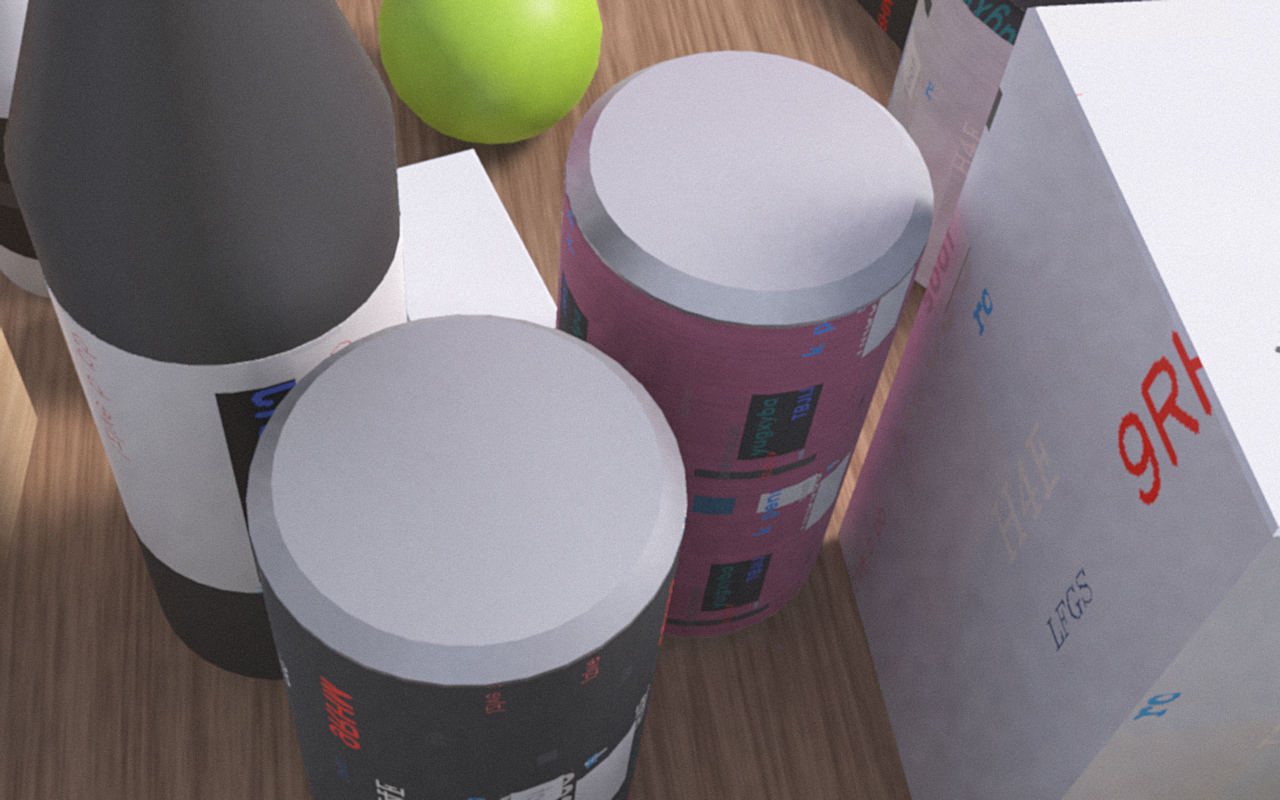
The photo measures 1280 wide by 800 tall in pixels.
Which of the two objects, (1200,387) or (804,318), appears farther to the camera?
(804,318)

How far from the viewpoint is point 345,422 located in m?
0.236

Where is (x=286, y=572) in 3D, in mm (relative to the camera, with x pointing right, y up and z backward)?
(-50, -25, -222)

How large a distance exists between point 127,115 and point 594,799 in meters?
0.141

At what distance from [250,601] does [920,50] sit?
205 mm

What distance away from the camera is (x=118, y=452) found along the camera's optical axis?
0.282 metres

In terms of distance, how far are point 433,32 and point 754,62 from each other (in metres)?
0.136

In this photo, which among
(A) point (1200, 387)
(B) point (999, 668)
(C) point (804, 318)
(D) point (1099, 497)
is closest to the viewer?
(A) point (1200, 387)

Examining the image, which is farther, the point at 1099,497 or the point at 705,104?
the point at 705,104

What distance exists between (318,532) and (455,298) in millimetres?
147

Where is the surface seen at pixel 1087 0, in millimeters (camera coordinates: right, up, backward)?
(95, 85, -331)

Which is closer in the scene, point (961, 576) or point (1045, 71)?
point (1045, 71)

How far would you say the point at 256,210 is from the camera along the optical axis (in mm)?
227

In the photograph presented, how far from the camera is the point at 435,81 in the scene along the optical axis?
40.5cm

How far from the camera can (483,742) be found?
23.3 centimetres

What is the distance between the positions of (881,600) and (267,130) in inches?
7.17

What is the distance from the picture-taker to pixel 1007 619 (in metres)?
0.274

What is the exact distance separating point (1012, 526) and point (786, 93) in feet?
0.289

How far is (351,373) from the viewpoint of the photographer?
0.790 ft

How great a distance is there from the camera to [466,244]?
0.374 meters

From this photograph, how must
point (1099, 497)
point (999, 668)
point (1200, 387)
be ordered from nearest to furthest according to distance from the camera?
point (1200, 387), point (1099, 497), point (999, 668)

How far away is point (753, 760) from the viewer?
33.9 cm

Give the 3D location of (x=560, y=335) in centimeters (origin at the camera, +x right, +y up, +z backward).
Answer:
(-1.3, 1.0, -25.0)
